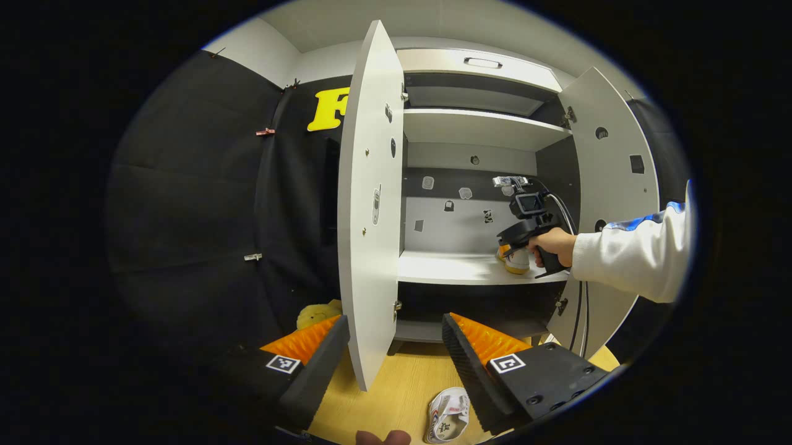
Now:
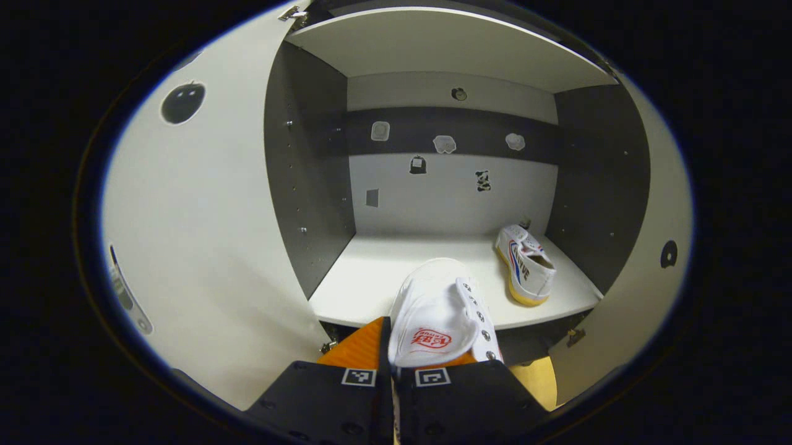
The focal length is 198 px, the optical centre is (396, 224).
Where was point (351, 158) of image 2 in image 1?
[408, 199]
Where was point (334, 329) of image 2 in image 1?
[399, 297]
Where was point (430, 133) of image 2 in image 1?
[457, 186]
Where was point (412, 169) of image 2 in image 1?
[445, 208]
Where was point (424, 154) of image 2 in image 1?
[453, 199]
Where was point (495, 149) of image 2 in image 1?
[496, 196]
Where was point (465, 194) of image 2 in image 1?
[477, 225]
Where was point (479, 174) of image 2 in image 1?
[485, 212]
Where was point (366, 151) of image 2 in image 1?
[418, 195]
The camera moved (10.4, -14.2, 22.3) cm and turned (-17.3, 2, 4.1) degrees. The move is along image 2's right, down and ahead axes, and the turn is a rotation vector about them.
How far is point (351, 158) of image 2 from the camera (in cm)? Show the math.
Match in image 1: (408, 199)
Lens distortion: too large to triangulate
Depth ≈ 40.6 cm
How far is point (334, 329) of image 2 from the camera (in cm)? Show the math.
Match in image 1: (399, 297)
Lens distortion: too large to triangulate
Depth ≈ 27.9 cm
